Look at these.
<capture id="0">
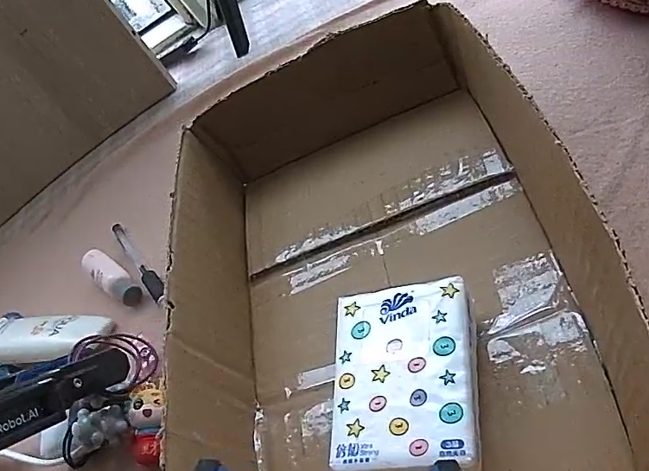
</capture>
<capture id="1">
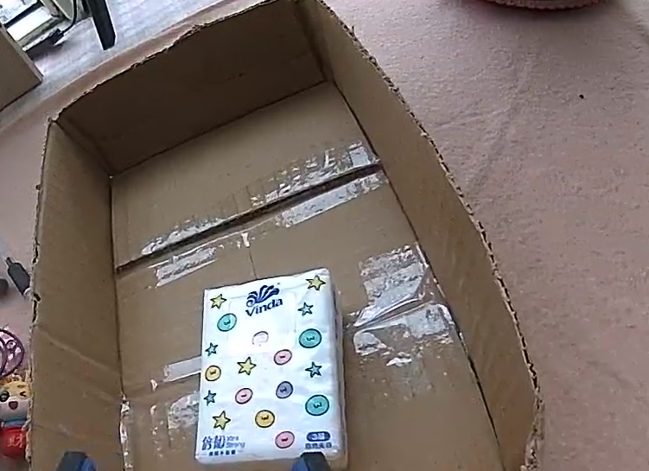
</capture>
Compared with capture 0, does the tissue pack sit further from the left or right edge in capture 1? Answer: right
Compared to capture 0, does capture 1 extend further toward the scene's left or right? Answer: right
